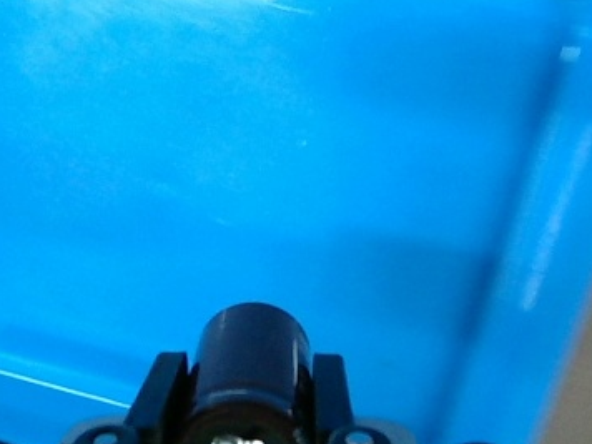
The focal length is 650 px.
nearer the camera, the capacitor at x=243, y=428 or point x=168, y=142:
the capacitor at x=243, y=428
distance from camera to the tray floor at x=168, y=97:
256 millimeters
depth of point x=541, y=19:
234 millimeters
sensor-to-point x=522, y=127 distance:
248 millimeters
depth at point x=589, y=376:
281 millimeters
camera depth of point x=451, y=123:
250 millimeters
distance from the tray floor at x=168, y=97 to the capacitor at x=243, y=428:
163 millimeters
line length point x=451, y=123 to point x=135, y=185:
131 millimeters
